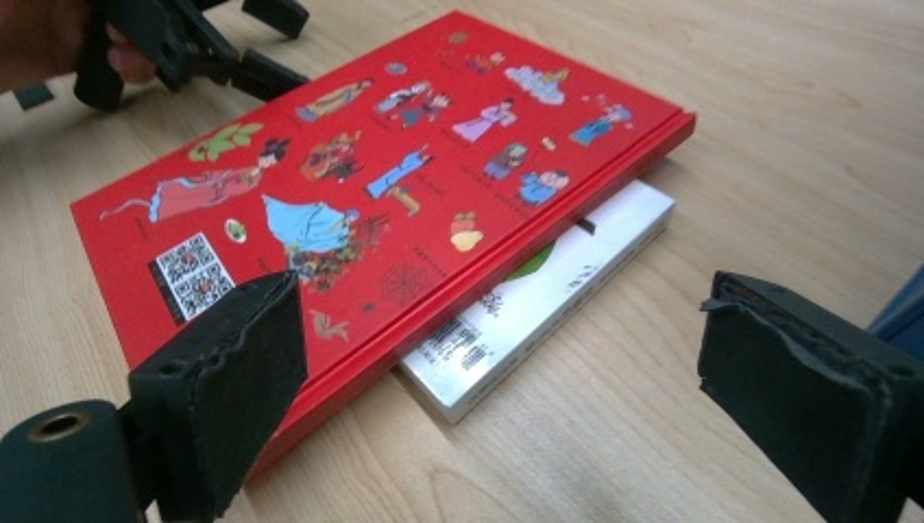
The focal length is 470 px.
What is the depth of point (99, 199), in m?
0.221
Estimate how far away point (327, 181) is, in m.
0.208
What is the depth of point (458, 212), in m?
0.188
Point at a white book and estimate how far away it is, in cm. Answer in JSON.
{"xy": [552, 299], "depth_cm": 17.6}
